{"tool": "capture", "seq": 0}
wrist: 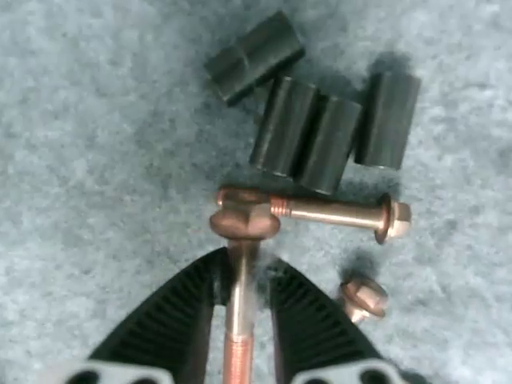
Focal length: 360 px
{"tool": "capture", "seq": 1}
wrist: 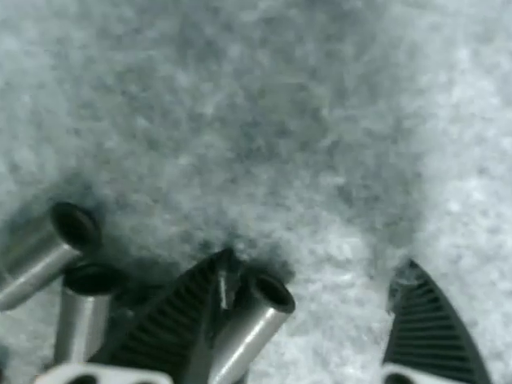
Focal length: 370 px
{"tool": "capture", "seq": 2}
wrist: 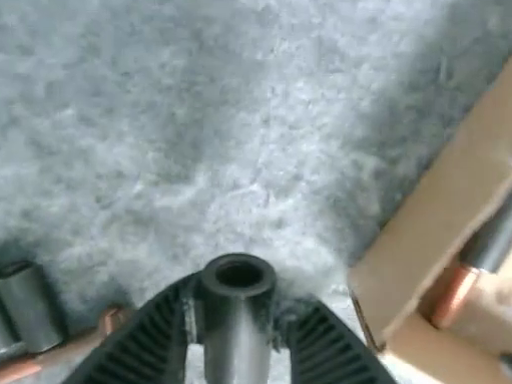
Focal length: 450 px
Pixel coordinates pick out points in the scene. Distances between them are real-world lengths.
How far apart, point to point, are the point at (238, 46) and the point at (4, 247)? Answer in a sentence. From the point at (238, 46) to the point at (4, 247) it is 12.3 centimetres.
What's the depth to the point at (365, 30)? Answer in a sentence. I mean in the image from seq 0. Measured from the camera, the point at (365, 30) is 13.6 centimetres away.
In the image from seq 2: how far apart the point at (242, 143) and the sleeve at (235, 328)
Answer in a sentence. A string stretched from the point at (242, 143) to the sleeve at (235, 328) would measure 8.1 centimetres.
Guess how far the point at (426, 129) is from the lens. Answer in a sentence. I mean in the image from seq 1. The z-distance from the camera to the point at (426, 129) is 9.9 centimetres.
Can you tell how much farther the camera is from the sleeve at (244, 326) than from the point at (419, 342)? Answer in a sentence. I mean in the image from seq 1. The depth gap between the point at (419, 342) and the farther sleeve at (244, 326) is 2.2 centimetres.
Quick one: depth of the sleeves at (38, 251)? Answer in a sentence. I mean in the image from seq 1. The estimated depth of the sleeves at (38, 251) from the camera is 10.0 centimetres.
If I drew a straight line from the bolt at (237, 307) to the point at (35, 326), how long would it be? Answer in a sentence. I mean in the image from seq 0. The direct distance between the bolt at (237, 307) and the point at (35, 326) works out to 9.6 centimetres.
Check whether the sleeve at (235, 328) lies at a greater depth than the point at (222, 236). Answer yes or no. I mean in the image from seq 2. no
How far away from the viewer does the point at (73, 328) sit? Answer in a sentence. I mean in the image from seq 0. The z-distance from the camera to the point at (73, 328) is 15.2 centimetres.
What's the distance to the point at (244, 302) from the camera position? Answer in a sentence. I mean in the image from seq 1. By my estimate, the point at (244, 302) is 10.8 centimetres from the camera.
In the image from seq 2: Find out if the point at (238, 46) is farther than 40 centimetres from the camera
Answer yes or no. no
